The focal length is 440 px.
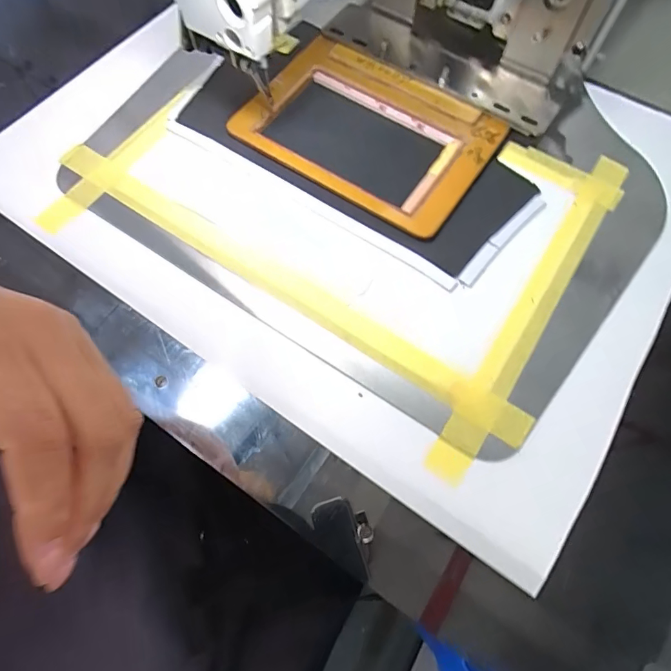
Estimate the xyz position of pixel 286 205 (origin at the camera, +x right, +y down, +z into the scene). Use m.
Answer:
(-0.038, -0.101, 0.343)

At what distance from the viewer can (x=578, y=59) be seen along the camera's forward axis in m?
0.35

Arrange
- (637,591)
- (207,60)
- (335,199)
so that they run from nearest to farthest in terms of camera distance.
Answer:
(335,199) → (207,60) → (637,591)

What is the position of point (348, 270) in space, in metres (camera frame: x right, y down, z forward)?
(0.009, -0.047, 0.318)

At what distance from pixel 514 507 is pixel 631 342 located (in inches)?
5.55

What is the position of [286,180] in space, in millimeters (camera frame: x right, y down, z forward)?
(-39, -124, 352)

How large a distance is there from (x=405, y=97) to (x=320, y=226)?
0.14 m

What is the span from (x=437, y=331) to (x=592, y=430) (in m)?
0.11

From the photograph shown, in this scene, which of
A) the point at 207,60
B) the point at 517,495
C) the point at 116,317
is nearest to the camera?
the point at 517,495

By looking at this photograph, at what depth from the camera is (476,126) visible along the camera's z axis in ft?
1.19

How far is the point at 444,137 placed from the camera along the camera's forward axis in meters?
0.36

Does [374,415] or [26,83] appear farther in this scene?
[26,83]

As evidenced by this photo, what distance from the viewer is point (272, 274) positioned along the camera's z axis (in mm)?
317

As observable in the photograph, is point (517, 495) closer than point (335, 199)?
Yes

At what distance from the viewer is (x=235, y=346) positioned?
30.3 cm

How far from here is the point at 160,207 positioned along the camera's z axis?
1.119 ft

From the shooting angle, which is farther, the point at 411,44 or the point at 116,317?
the point at 411,44

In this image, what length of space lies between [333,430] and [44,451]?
0.565 feet

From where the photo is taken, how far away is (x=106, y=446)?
0.495 ft

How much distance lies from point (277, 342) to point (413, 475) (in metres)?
0.12

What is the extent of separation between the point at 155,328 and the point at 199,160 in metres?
0.15

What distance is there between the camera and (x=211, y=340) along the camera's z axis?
0.998ft

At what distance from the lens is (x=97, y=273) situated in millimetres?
323
